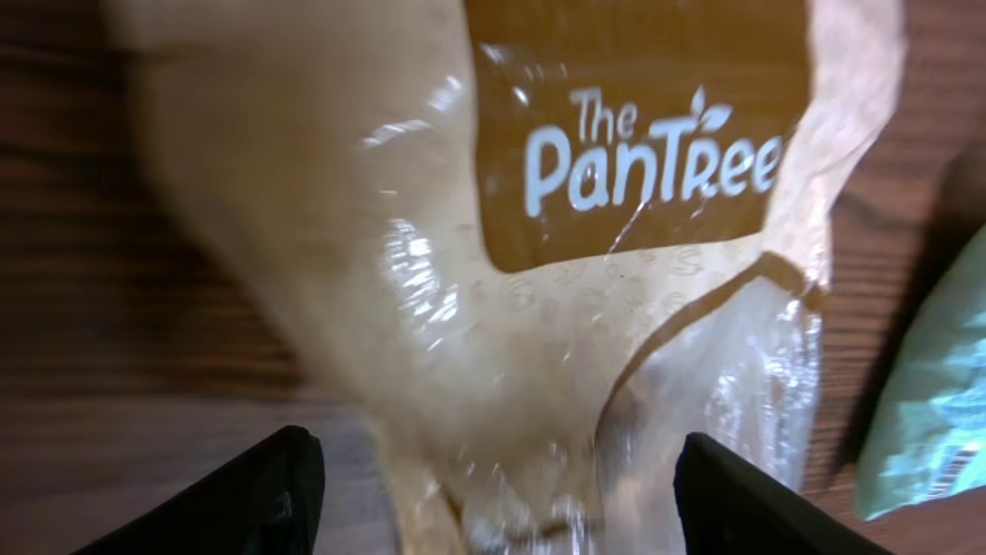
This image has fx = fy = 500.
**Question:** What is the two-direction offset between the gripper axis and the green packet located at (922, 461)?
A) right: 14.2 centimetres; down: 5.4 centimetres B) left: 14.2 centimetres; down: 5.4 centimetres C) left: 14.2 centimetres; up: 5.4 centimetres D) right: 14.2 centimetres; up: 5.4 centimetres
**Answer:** A

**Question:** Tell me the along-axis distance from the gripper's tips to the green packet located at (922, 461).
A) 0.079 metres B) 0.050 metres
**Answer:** B

